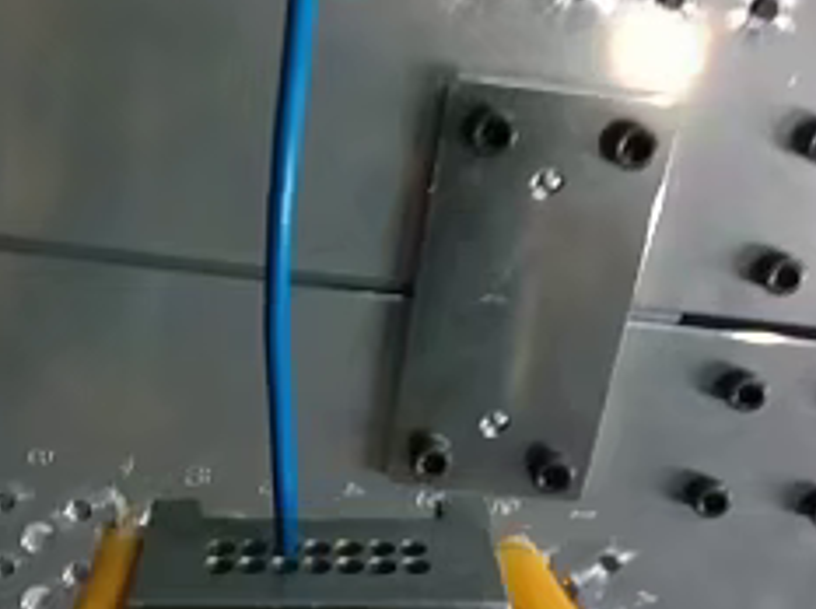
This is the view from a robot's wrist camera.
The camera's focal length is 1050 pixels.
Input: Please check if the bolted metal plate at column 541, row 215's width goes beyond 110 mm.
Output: No.
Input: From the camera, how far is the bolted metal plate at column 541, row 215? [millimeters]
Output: Seen from the camera, the bolted metal plate at column 541, row 215 lies at a depth of 234 mm.
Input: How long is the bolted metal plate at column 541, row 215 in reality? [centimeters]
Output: The overall length of the bolted metal plate at column 541, row 215 works out to 9.5 cm.
